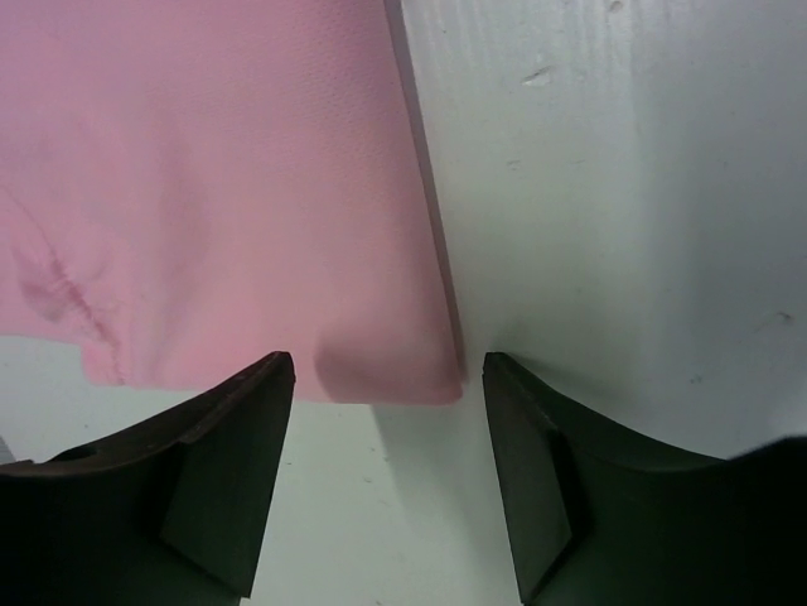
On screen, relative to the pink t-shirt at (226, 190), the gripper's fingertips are lower.
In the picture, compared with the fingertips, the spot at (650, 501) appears lower.
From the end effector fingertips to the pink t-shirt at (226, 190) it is 0.079 meters.
